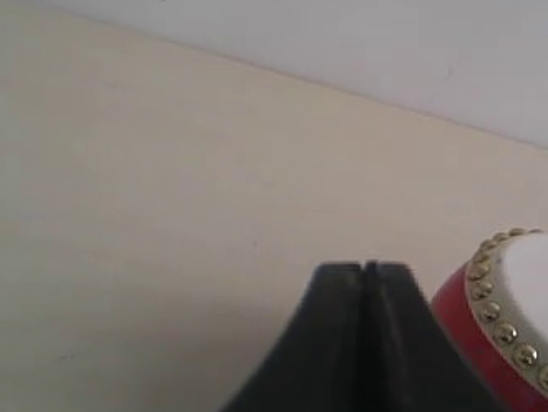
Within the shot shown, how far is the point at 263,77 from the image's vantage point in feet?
1.776

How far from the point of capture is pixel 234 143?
457 millimetres

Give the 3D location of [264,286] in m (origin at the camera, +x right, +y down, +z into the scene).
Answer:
(-0.004, 0.035, 0.366)

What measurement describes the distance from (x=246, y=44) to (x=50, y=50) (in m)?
0.126

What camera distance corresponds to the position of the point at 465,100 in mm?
551

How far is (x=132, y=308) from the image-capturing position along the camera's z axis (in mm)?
336

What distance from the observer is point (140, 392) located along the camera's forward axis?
0.998 ft

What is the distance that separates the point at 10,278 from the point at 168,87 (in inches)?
7.44

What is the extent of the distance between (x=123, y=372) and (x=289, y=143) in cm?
19.9

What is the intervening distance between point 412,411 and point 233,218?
322 millimetres

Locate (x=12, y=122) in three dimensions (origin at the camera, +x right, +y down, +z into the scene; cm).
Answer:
(-12.6, -4.2, 41.4)

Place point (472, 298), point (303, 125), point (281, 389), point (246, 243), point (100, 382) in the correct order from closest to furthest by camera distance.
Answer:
1. point (281, 389)
2. point (472, 298)
3. point (100, 382)
4. point (246, 243)
5. point (303, 125)

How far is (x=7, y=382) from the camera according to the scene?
29.4 cm

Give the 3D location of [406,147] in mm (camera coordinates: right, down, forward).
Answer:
(84, -37, 515)

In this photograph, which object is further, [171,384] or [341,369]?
[171,384]

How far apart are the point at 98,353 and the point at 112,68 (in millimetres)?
221

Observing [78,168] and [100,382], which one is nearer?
[100,382]

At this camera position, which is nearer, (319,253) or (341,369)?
(341,369)

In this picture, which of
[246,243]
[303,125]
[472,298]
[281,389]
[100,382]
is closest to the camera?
[281,389]

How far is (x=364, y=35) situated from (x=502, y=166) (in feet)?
0.415

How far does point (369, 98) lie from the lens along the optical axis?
1.836ft

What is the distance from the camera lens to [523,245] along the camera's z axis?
0.244 meters

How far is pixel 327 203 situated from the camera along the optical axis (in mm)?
433
